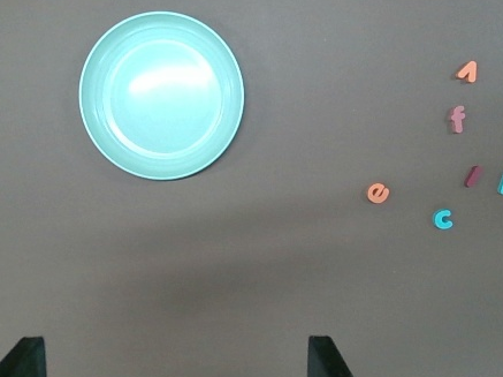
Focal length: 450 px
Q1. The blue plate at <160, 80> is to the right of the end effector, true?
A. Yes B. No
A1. B

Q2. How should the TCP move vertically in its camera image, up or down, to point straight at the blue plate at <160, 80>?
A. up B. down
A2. A

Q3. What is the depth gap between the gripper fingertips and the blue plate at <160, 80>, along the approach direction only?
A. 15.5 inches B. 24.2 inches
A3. A

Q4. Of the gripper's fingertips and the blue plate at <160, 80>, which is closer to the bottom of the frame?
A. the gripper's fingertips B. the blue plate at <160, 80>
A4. A

